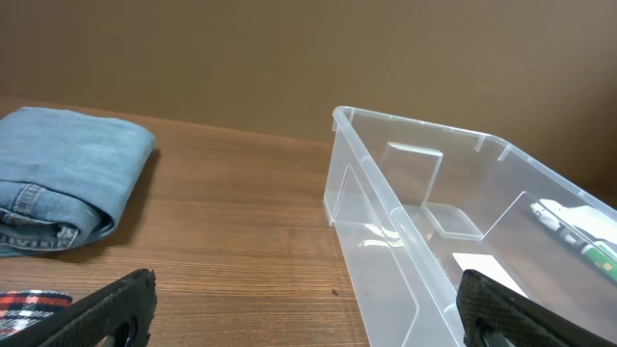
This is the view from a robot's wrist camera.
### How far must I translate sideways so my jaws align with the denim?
left by 0.258 metres

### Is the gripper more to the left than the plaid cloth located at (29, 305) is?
no

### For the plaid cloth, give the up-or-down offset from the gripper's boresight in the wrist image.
down by 0.085 metres

